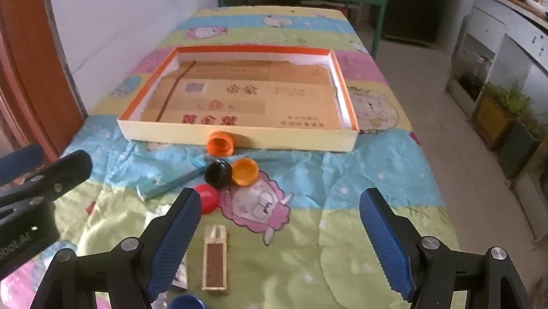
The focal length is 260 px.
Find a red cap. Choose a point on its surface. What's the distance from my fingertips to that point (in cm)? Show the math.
Where the fingertips would meet: pixel (284, 193), depth ≈ 12.9 cm
Red cap: pixel (208, 199), depth ≈ 22.7 cm
Ahead = object depth − fingertip depth = 22.7 − 12.9 = 9.8 cm
Right of the fingertips ≈ -7.1 cm
Down from the fingertips ≈ 3.5 cm
Total distance = √(ahead² + right² + down²) = √(9.8² + (-7.1)² + 3.5²) = 12.6 cm
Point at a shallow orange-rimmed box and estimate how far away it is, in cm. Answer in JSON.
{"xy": [237, 136], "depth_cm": 28.3}
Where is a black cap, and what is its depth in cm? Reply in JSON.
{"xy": [218, 174], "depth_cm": 24.6}
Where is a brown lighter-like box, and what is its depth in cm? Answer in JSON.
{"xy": [215, 261], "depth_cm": 17.5}
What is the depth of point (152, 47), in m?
0.536
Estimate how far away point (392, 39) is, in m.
2.091
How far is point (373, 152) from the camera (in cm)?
29.8
